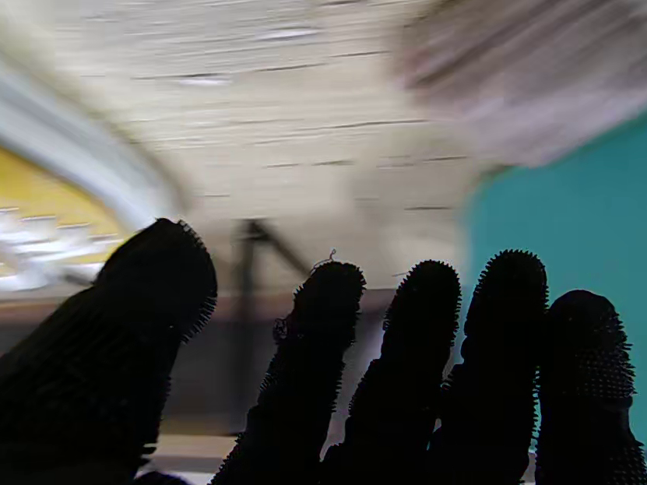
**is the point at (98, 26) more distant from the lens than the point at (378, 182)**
no

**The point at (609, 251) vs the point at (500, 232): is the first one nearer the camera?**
yes

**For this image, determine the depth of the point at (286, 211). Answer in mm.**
309

